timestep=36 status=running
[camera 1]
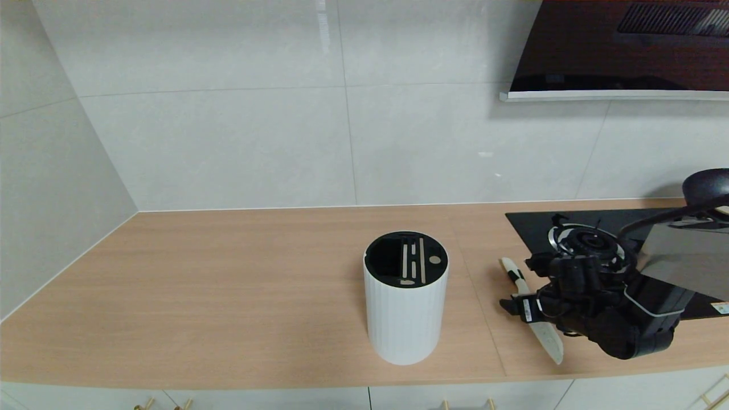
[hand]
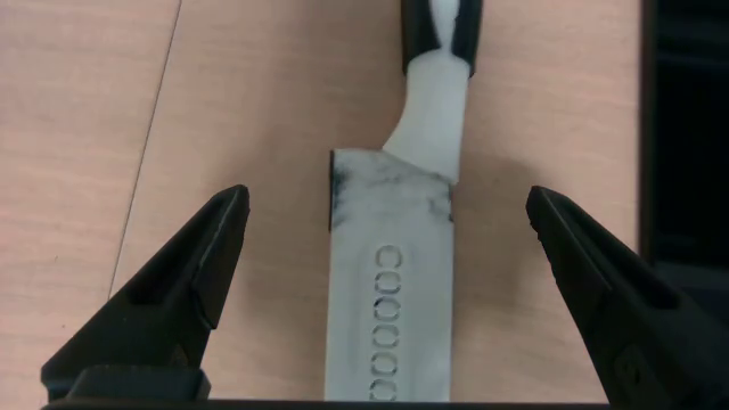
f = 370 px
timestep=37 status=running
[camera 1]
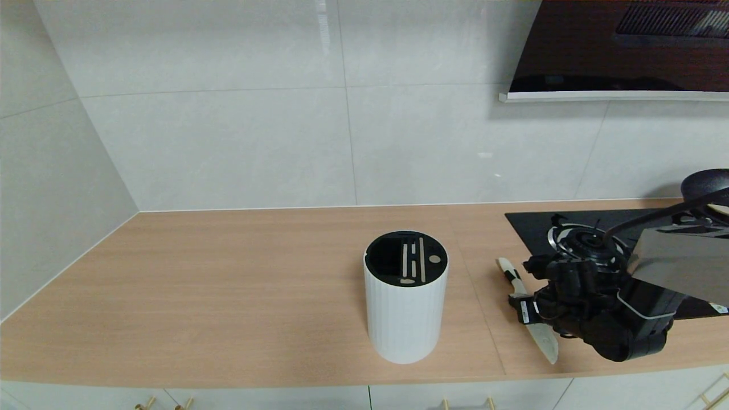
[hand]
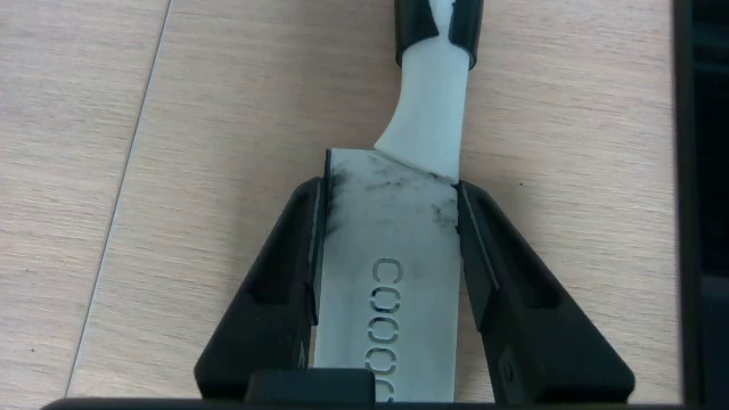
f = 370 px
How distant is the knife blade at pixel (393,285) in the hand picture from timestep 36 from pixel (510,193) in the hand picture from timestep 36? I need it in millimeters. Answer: 67
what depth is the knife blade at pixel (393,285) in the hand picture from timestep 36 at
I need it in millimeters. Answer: 136
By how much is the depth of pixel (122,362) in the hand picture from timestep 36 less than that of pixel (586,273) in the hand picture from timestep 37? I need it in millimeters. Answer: 86
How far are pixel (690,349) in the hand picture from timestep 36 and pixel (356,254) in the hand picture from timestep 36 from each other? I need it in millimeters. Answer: 93
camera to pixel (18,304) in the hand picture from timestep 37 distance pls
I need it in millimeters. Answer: 156
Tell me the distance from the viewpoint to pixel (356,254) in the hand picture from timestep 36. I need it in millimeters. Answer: 135
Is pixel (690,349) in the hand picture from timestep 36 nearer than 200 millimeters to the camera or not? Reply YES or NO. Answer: YES
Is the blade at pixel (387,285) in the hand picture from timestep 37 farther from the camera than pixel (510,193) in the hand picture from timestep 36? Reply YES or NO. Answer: NO
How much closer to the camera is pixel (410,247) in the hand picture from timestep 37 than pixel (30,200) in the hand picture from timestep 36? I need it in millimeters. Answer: 42
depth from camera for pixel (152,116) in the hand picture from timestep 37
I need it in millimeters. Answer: 163
